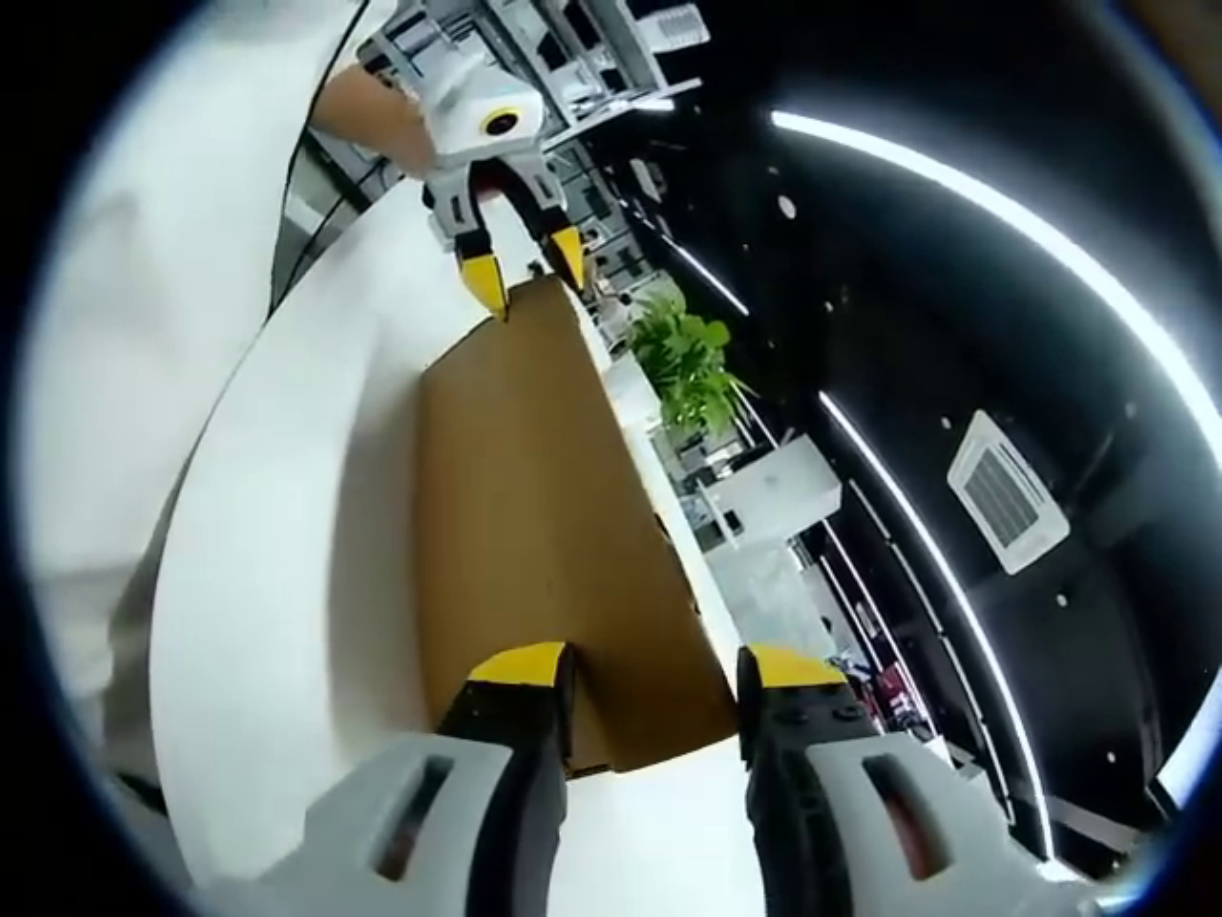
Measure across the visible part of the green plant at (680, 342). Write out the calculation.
True span ≈ 35.5 cm
Edge pixels: (656, 290), (720, 429)
Apparent span = sqrt((720 - 656)^2 + (429 - 290)^2) = 153 px
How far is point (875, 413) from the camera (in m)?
3.512
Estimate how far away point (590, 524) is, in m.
0.145
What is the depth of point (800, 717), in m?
0.068
